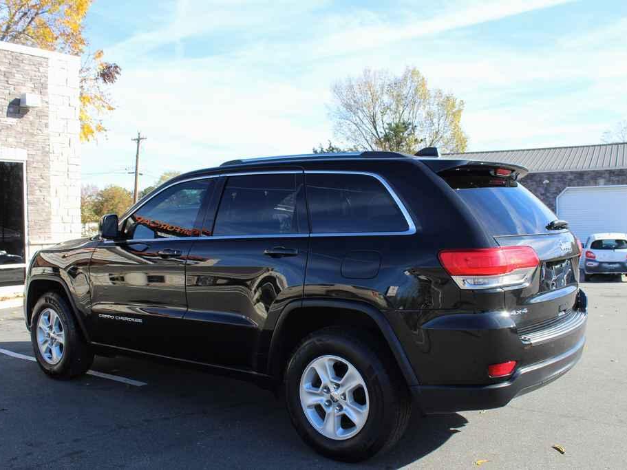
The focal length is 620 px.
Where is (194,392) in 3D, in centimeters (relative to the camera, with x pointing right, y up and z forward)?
(-104, -138, 541)

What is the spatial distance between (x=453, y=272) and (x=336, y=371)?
1.03 meters

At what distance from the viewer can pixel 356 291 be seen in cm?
368

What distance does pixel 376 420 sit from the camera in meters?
3.63

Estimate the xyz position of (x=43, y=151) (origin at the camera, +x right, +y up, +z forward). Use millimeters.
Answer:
(-5807, 1788, 13217)

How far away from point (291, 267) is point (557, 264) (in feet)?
5.53

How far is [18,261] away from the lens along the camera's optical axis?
12.8m

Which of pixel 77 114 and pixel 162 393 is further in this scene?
pixel 77 114

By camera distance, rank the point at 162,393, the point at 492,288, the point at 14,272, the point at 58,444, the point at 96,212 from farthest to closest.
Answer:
the point at 96,212 → the point at 14,272 → the point at 162,393 → the point at 58,444 → the point at 492,288

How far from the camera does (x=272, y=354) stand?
410cm

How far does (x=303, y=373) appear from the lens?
395 cm

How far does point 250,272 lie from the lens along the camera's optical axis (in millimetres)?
4211

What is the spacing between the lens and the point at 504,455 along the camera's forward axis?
394 centimetres

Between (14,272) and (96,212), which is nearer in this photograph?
(14,272)

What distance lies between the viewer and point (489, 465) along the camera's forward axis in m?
3.78

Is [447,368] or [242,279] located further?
[242,279]

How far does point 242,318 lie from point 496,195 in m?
1.87

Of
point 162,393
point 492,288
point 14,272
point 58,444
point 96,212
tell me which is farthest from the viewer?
point 96,212

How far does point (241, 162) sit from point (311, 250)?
1198 millimetres

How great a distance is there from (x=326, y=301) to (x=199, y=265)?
118cm

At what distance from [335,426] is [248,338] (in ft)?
2.79

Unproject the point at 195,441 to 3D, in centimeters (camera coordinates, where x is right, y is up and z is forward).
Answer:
(-81, -140, 421)

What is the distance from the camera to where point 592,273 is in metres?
19.8
